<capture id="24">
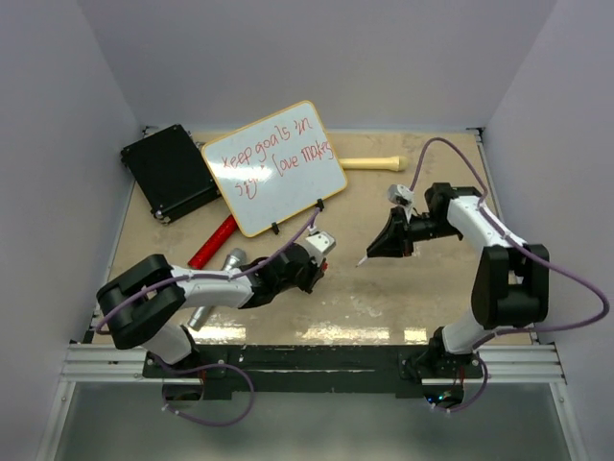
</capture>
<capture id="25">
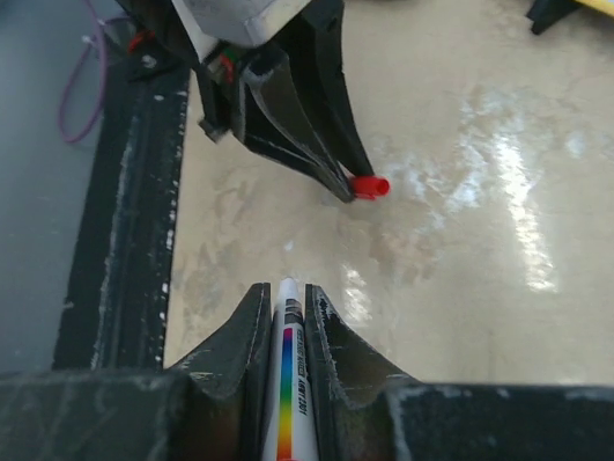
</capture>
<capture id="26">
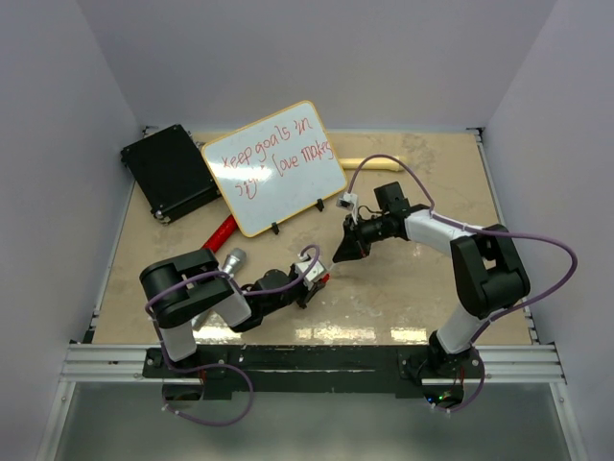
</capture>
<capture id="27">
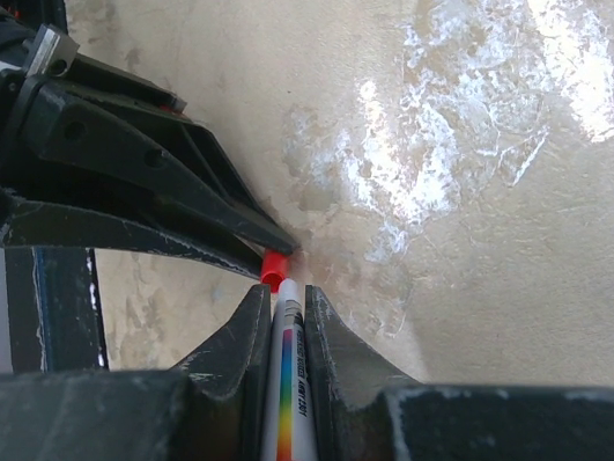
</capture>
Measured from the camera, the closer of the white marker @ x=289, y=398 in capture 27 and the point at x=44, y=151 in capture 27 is the white marker @ x=289, y=398 in capture 27.
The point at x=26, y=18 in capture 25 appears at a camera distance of 678 mm.
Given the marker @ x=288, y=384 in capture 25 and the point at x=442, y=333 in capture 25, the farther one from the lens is the point at x=442, y=333 in capture 25.
